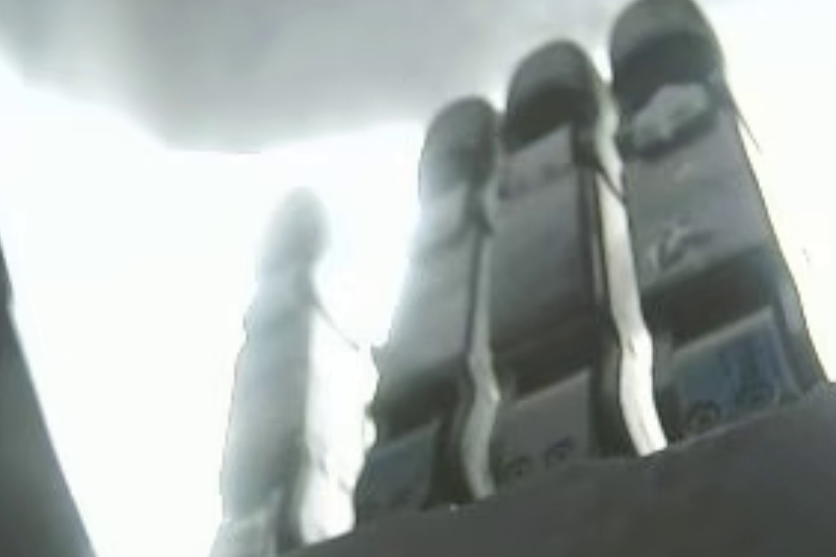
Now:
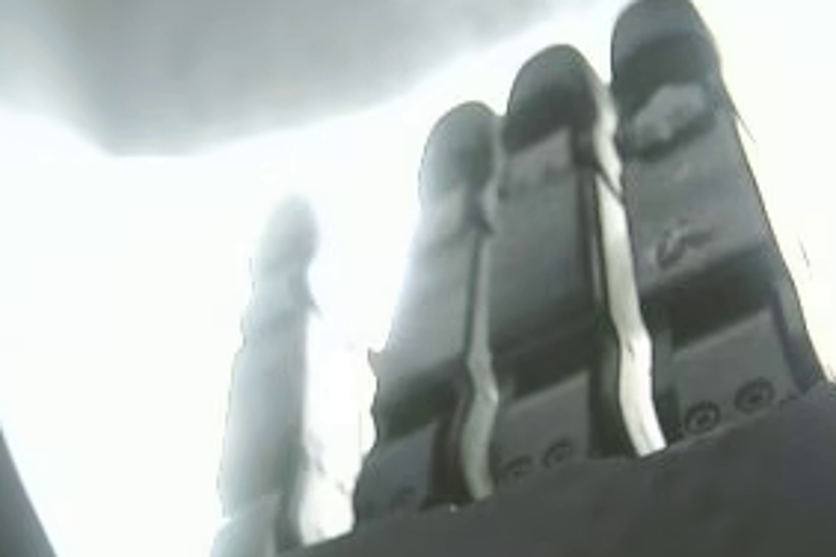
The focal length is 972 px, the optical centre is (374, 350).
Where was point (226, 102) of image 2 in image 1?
[291, 104]
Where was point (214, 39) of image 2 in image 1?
[283, 43]
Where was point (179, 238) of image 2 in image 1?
[233, 235]
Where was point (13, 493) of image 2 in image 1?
[50, 476]
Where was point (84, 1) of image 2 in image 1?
out of view
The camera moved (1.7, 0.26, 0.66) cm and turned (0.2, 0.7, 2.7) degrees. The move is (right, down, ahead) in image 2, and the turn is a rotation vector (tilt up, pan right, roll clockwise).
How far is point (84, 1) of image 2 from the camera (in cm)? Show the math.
Same point in image 1: out of view, so can't triangulate
Depth by eye ≈ 44.8 cm
